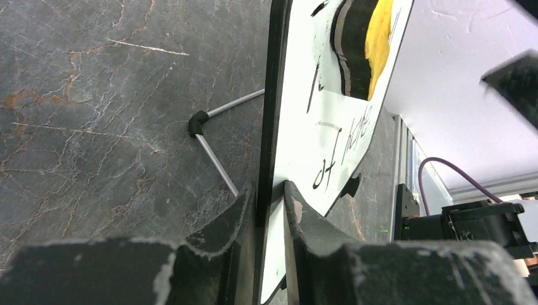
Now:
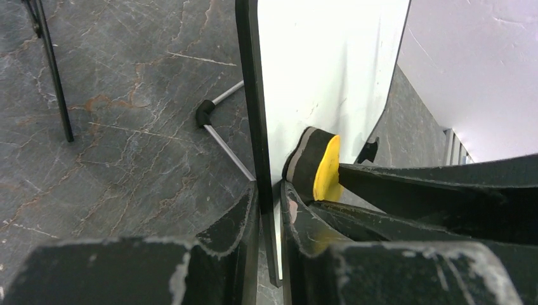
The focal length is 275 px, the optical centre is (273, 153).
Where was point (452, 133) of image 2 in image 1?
[400, 119]
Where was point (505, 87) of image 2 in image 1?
[443, 75]
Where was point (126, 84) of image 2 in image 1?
[59, 77]
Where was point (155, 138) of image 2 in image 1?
[101, 138]
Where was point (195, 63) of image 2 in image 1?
[142, 52]
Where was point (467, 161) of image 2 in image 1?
[414, 144]
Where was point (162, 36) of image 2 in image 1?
[100, 21]
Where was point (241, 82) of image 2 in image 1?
[197, 73]
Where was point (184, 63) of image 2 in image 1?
[130, 52]
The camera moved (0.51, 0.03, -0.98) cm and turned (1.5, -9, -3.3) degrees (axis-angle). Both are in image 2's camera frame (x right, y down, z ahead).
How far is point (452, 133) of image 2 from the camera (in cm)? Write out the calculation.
Same point in image 1: (400, 119)
Lens distortion: small
With the camera's turn undone = (400, 119) rotated by (-1.5, 9, 3.3) degrees = (458, 133)
Parallax in x = 458 - 452 = 6 px, too small to triangulate
Depth: about 59.9 cm
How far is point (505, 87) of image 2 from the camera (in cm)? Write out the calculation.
Same point in image 1: (443, 75)
Lens distortion: small
With the camera's turn undone = (443, 75) rotated by (-1.5, 9, 3.3) degrees = (513, 86)
Parallax in x = 513 - 505 = 8 px, too small to triangulate
Depth: about 50.3 cm
